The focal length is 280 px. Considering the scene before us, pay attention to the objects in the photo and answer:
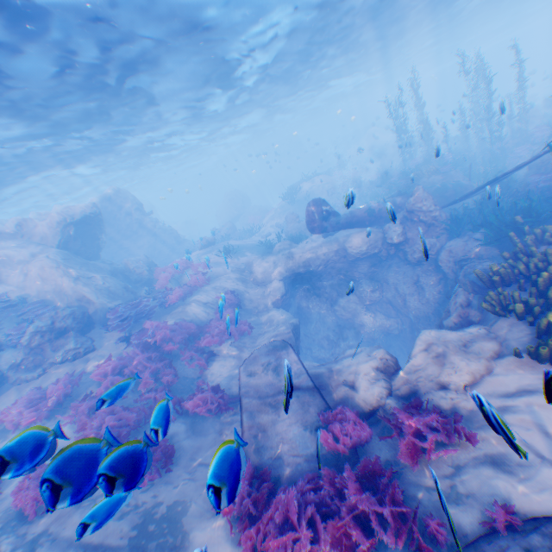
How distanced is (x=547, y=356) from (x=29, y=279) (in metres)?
20.2

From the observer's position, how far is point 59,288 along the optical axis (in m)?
14.0

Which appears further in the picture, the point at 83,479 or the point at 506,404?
the point at 506,404

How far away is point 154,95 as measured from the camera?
17594 mm

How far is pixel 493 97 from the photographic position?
29109 mm

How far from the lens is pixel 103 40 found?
11.0 m

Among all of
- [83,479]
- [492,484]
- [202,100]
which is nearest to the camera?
[83,479]

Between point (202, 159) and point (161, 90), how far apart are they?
118 ft

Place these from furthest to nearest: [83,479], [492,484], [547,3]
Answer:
[547,3]
[492,484]
[83,479]

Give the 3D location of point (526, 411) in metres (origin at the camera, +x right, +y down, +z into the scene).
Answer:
(4.46, 2.42, 4.92)

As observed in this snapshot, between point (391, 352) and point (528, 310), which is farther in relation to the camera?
point (391, 352)

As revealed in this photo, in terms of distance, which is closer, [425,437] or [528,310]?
[425,437]

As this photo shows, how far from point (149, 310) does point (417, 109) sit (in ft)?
90.2

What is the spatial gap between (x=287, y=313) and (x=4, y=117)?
1683 cm

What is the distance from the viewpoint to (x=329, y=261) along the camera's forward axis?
1630cm

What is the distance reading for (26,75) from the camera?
11156 mm

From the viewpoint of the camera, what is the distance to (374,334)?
15.9 m

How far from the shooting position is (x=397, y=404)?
6188 mm

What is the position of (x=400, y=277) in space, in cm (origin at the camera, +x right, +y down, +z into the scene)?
(650, 7, 1439)

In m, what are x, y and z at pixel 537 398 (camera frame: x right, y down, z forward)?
(4.75, 2.23, 5.00)

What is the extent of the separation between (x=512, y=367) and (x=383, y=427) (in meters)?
2.88

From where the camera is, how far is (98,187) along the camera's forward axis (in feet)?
122

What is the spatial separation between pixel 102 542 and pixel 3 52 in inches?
585
